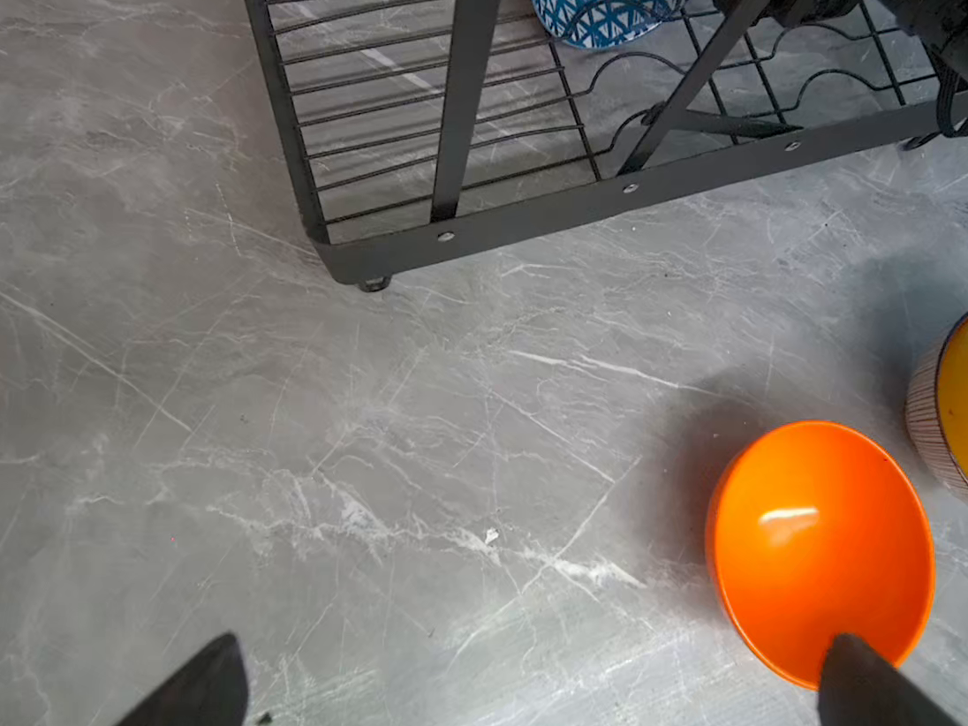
Which one are the fingertips closer to: the orange bowl seen at (820, 546) or the rack seen at (466, 137)? Use a full sentence.
Of the orange bowl seen at (820, 546) and the rack seen at (466, 137), the one closer to the gripper's fingertips is the rack.
